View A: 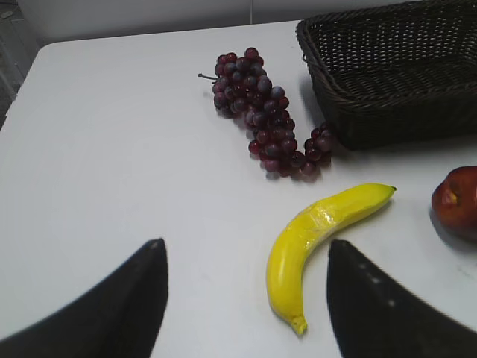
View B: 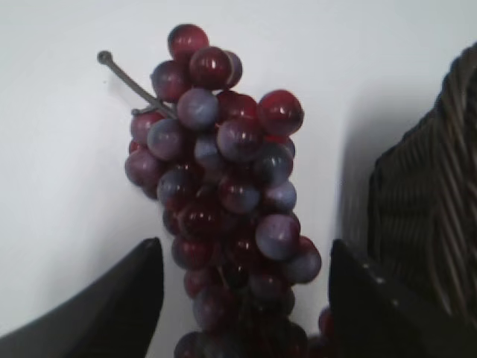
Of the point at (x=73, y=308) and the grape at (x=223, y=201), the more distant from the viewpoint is the grape at (x=223, y=201).
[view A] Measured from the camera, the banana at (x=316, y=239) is 366 millimetres away.
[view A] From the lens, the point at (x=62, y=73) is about 619 millimetres away.
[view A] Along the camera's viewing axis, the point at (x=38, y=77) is 614 millimetres out.
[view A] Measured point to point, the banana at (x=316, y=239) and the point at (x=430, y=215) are 144 millimetres apart.
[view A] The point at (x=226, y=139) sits 500 millimetres from the camera.
